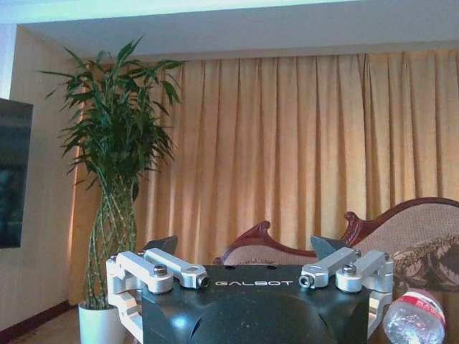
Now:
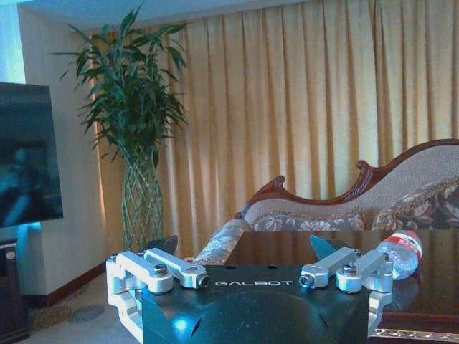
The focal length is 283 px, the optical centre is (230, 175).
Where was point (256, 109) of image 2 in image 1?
[245, 151]
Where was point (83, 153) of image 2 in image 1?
[59, 178]
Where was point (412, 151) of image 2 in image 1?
[402, 207]
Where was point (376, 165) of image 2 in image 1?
[365, 218]
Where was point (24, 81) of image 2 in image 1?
[7, 97]
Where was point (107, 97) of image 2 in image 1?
[93, 122]
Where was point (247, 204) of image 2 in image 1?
[228, 249]
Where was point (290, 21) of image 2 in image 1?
[284, 72]
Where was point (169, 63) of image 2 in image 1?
[162, 97]
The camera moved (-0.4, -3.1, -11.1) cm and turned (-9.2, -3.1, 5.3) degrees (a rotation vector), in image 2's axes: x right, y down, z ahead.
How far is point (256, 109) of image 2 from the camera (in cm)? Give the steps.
Same point in image 1: (245, 151)
Lens distortion: small
Corrected for the turn = (245, 151) rotated by (9.2, 3.1, -5.3) degrees = (257, 102)
Parallax in y = 102 − 109 = -7 px, too small to triangulate
Depth by eye ≈ 257.8 cm
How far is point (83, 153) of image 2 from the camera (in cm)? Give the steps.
Same point in image 1: (59, 178)
Lens distortion: small
Corrected for the turn = (59, 178) rotated by (9.2, 3.1, -5.3) degrees = (77, 148)
Parallax in x = 77 − 83 = -6 px, too small to triangulate
Depth by eye ≈ 265.9 cm
